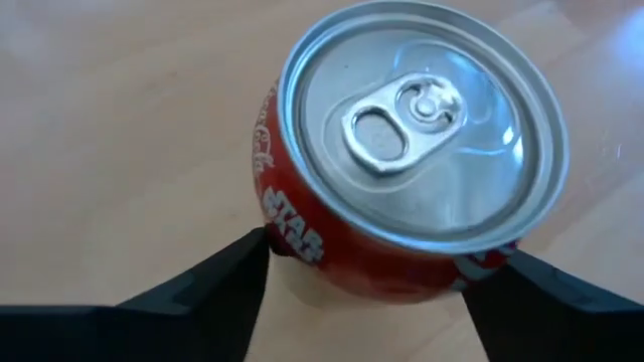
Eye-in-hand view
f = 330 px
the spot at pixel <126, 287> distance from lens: 15.6 cm.
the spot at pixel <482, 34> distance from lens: 9.6 cm.
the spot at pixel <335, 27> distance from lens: 9.1 cm.
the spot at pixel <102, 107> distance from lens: 19.0 cm.
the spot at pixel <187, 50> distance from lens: 21.2 cm.
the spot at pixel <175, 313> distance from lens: 5.5 cm.
